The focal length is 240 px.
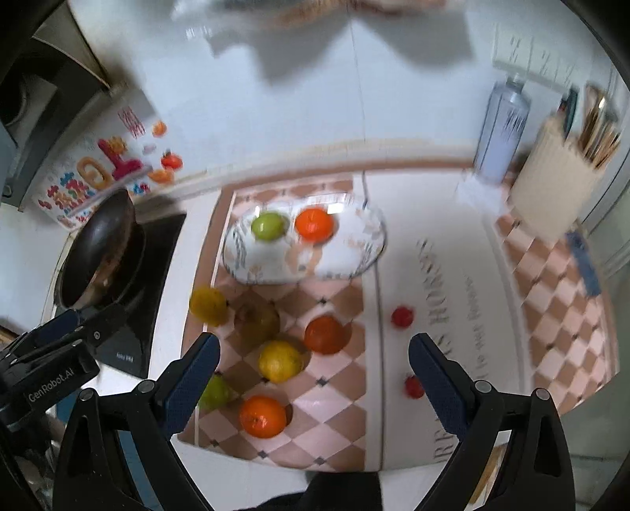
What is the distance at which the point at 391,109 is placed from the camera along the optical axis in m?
0.370

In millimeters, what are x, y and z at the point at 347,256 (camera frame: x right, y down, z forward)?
(54, -16, 379)

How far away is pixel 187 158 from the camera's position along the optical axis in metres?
0.470

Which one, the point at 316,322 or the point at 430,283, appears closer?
the point at 316,322

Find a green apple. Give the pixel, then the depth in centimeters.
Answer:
(269,225), 38.8 centimeters

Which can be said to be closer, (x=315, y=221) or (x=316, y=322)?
(x=316, y=322)

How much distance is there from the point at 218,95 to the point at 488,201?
21.65 inches

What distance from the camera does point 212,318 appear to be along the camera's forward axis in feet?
1.134

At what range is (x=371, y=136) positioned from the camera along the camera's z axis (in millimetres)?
436

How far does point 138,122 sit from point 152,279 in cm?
35.5

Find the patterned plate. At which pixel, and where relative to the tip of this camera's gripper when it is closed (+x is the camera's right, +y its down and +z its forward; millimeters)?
(354, 252), offset (65, -60, 251)

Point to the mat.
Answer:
(339, 397)

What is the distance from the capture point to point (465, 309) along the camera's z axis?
0.308m

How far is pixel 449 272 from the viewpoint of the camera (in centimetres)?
33.9

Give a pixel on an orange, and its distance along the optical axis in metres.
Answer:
[314, 224], 0.367 metres

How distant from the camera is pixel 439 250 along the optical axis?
1.183 ft

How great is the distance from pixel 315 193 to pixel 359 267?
19.7 cm

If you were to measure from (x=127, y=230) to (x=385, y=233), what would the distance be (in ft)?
1.586

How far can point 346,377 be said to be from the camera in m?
0.305

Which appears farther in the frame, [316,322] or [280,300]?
[280,300]

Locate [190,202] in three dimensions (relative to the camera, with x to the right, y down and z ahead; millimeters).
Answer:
(-313, -166, 551)
